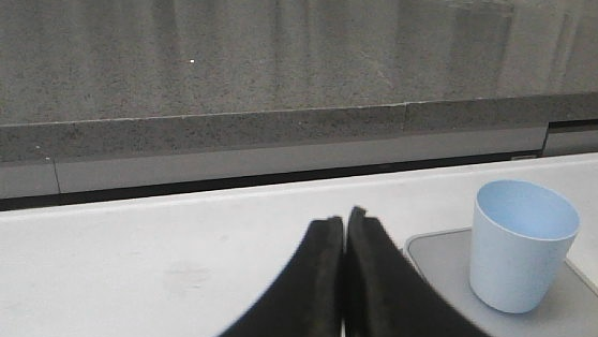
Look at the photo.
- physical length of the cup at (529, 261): 9.9 cm.
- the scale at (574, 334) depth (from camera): 39.1 cm.
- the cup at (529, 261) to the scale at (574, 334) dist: 7.8 cm.
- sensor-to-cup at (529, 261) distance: 36.4 cm.
